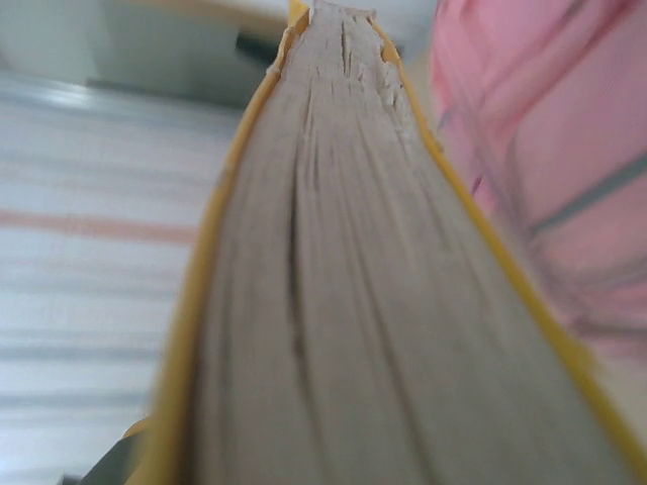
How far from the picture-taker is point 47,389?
63.0cm

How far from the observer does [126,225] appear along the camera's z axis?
722mm

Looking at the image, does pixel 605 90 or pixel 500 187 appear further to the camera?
pixel 500 187

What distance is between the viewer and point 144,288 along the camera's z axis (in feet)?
2.332

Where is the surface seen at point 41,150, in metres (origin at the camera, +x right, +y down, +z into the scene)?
(-0.494, -0.159, 0.698)

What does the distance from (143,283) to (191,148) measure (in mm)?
279

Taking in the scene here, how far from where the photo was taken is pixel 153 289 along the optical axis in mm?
716

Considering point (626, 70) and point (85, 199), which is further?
point (85, 199)

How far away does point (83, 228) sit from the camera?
2.284ft

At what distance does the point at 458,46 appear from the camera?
36.7cm

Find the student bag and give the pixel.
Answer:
(547, 152)

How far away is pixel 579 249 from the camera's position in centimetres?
22.9

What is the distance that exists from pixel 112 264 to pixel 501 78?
66.5 cm

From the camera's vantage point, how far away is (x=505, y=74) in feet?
1.018

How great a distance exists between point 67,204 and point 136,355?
29.1 centimetres

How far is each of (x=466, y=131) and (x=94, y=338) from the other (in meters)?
0.656

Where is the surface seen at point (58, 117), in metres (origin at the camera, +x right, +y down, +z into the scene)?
(-0.478, -0.223, 0.718)

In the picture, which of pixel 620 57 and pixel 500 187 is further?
pixel 500 187
